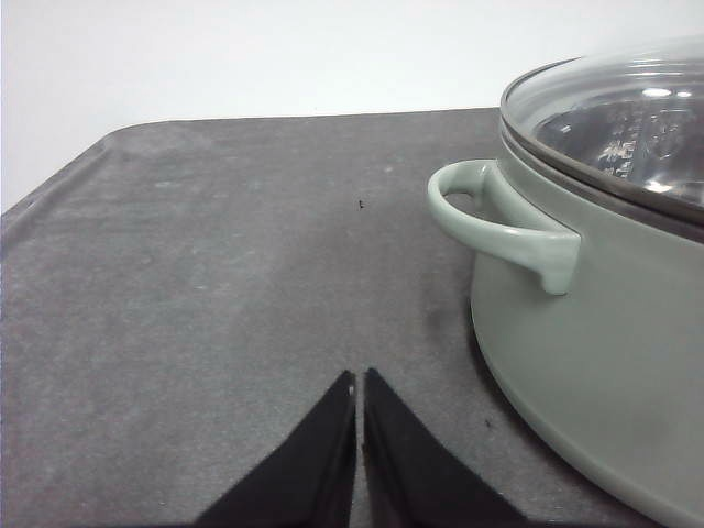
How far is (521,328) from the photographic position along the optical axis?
8.31 inches

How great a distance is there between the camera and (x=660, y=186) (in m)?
0.314

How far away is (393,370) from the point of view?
29.5 centimetres

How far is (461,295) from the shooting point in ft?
1.155

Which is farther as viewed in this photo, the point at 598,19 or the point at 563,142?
the point at 598,19

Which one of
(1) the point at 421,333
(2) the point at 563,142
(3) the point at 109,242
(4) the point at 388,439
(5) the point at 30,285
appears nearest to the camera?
(4) the point at 388,439

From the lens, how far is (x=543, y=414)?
0.710ft

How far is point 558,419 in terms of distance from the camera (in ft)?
0.687

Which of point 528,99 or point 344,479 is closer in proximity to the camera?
point 344,479

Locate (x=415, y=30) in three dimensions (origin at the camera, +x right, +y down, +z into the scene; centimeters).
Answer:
(6.5, -31.0, 66.8)

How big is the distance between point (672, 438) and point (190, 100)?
0.711 metres

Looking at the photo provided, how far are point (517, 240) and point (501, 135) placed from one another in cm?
7.0

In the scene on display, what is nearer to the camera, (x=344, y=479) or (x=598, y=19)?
(x=344, y=479)

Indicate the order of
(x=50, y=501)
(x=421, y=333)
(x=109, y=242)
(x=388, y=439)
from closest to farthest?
(x=388, y=439) → (x=50, y=501) → (x=421, y=333) → (x=109, y=242)

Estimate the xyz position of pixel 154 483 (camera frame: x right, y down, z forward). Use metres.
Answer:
(-0.101, 0.105, 0.240)

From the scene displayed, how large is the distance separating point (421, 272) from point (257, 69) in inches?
18.02

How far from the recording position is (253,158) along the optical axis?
0.600 meters

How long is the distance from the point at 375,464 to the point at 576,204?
113mm

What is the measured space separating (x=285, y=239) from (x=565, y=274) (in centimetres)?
29.2

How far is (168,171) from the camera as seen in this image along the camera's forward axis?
57.6cm

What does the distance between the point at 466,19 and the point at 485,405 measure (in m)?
0.563

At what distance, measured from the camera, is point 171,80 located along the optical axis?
0.698 metres

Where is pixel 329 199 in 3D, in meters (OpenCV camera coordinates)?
(-0.036, -0.063, 0.492)
